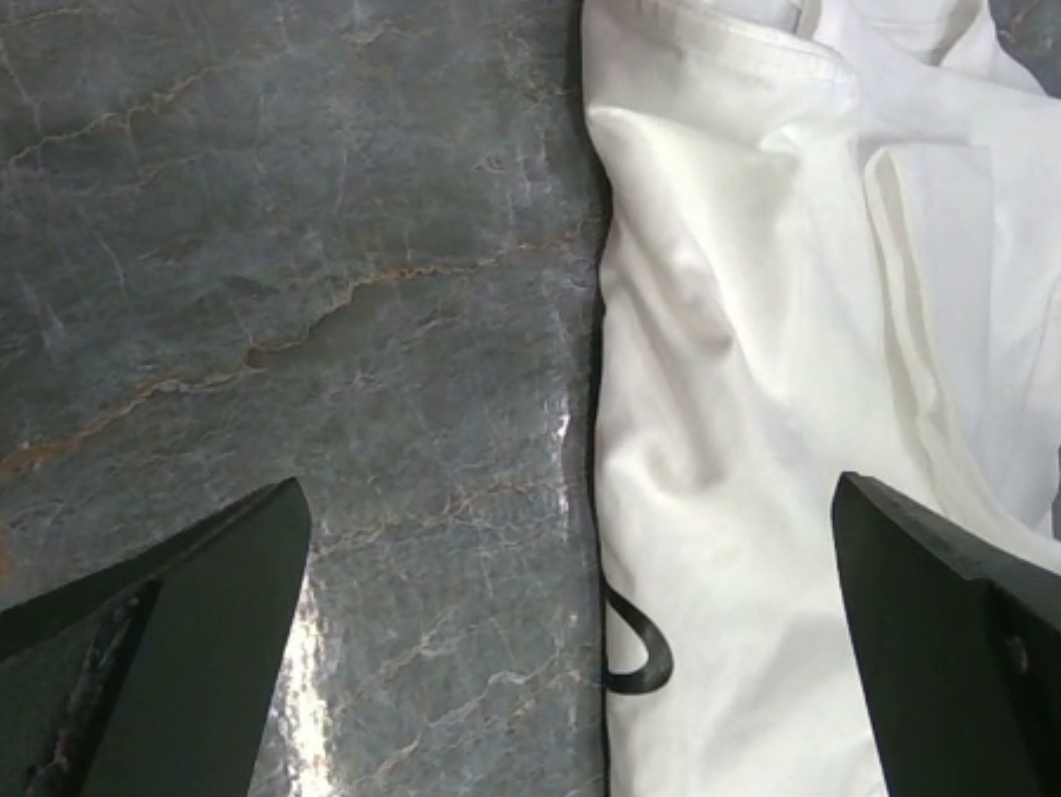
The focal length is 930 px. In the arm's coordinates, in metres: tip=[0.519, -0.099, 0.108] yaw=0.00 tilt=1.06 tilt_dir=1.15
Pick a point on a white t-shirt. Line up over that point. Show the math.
White t-shirt: pixel (859, 218)
Going straight down, the gripper lands at: (345, 473)
Error right in the picture ≈ 0.179 m
Error up in the picture ≈ 0.082 m
Picture right, in the arm's axes = (cos(yaw), sin(yaw)) = (cos(0.00), sin(0.00)) = (1.000, 0.000)
Picture up, in the arm's axes = (-sin(yaw), cos(yaw)) = (0.000, 1.000)
Move = error right * picture right + error up * picture up = 0.179 * (1.000, 0.000) + 0.082 * (0.000, 1.000) = (0.179, 0.082) m
New position = tip + move = (0.519, -0.099) + (0.179, 0.082) = (0.698, -0.017) m
Distance to move = sqrt(0.179^2 + 0.082^2) = 0.197 m
Already lined up (within 0.02 m)? 0.197 >= 0.02, so no
